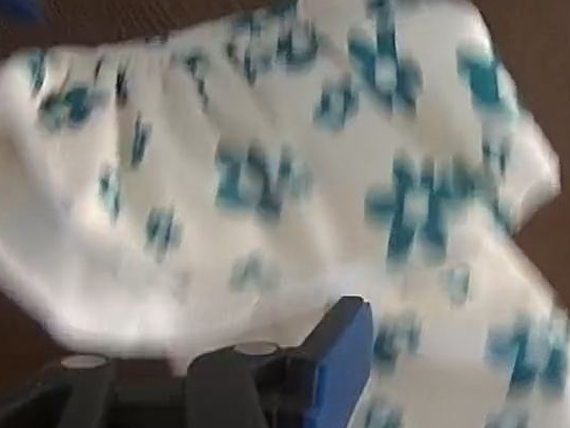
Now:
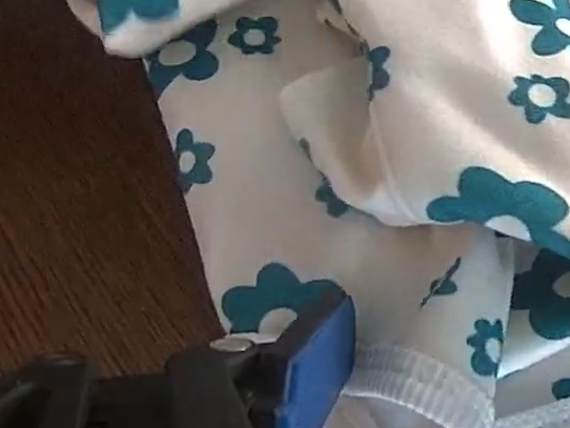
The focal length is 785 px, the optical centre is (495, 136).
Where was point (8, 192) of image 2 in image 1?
out of view
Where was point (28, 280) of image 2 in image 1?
out of view
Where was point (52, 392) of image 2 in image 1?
on the gripper
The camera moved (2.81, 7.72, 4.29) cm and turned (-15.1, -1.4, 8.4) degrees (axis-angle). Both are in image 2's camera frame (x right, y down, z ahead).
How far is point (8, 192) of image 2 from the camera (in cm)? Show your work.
Match in image 1: out of view, so can't triangulate
Depth ≈ 17.8 cm
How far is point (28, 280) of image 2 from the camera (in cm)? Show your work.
Match in image 1: out of view, so can't triangulate
Depth ≈ 16.7 cm
